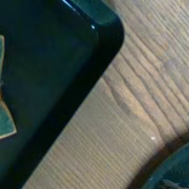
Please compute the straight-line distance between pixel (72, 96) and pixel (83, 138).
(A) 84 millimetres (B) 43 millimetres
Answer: B
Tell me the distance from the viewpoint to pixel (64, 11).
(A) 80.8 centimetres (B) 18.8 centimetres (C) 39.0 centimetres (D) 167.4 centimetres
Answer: C
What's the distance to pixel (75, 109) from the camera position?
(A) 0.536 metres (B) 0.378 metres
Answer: B
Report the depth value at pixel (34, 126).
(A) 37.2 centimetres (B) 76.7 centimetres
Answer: A
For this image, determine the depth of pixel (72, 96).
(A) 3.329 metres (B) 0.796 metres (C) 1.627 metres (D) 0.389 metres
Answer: D
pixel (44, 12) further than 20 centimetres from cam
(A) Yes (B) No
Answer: A
